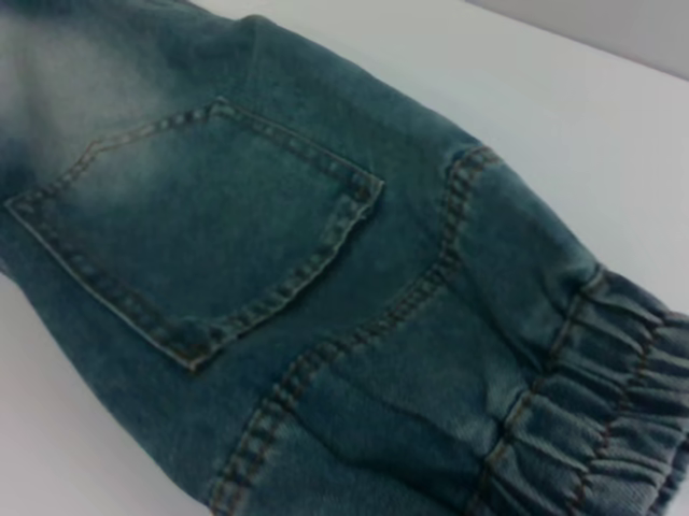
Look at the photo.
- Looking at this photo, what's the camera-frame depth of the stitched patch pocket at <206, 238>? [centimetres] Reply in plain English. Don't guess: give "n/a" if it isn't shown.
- The camera sees the stitched patch pocket at <206, 238> at a depth of 28.6 cm.
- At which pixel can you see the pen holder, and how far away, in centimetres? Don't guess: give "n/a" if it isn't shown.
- n/a
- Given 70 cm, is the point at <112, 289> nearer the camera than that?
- yes
